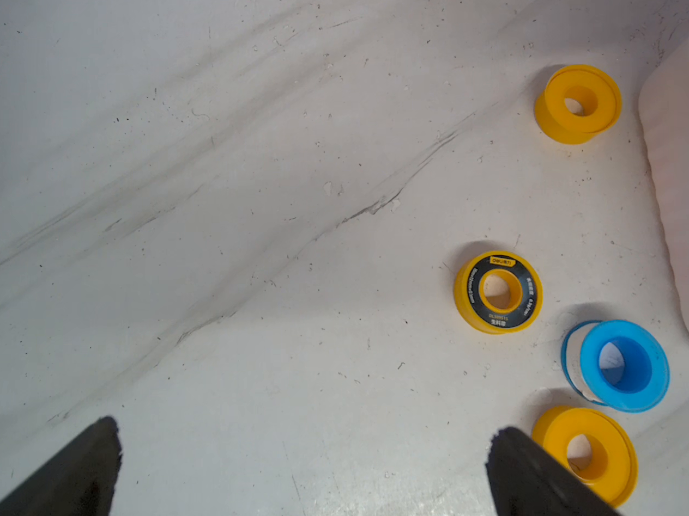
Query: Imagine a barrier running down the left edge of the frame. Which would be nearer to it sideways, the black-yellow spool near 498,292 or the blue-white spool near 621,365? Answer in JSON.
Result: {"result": "the black-yellow spool"}
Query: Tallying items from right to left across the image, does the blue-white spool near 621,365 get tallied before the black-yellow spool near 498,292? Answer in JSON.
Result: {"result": "yes"}
